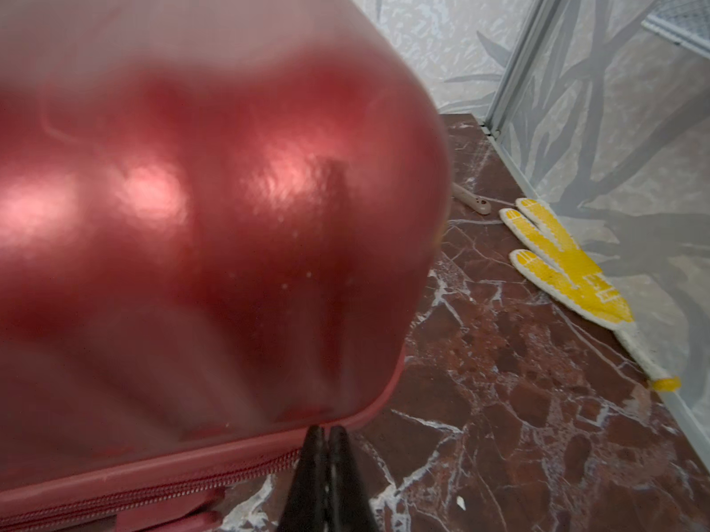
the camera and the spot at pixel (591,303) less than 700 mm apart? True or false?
true
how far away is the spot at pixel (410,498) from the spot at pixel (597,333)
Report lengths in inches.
I get 9.5 in.
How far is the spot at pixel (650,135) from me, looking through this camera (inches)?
About 14.5 in.
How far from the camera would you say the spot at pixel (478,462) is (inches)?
I'd say 9.6 in.
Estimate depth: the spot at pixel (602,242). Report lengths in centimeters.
It's about 42.0 cm away.
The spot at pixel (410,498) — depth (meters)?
0.225 m.
